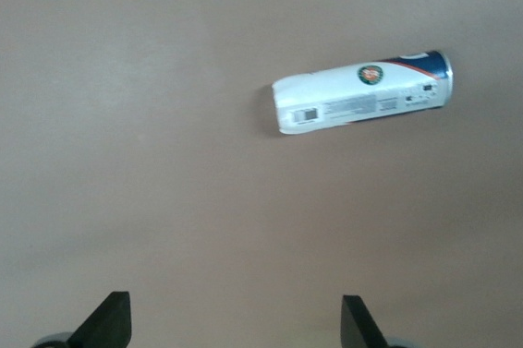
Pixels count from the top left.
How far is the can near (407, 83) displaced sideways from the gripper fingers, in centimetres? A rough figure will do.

19 centimetres to the right.

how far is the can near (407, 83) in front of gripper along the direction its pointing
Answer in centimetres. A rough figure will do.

Approximately 28 centimetres.

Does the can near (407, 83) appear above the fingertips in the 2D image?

Yes.

